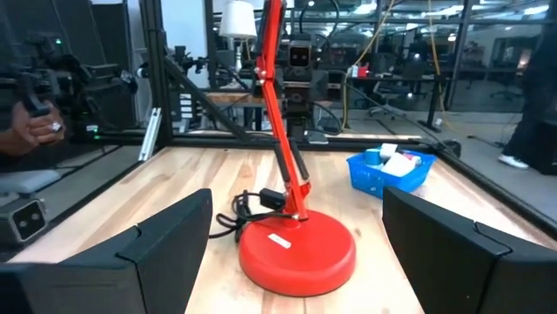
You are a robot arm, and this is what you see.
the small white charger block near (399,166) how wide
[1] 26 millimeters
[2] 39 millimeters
2
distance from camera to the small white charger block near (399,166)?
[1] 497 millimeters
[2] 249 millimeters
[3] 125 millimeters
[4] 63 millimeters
1
